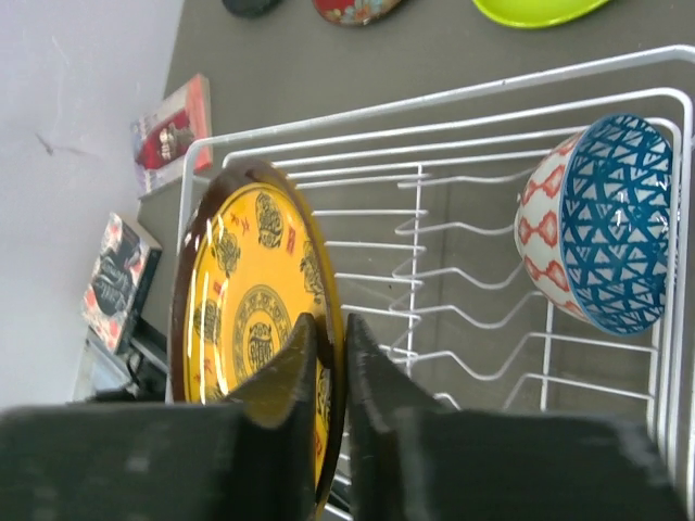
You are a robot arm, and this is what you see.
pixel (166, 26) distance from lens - 717mm
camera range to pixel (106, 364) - 724mm
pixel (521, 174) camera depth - 334mm
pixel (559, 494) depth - 30mm
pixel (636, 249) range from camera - 264mm
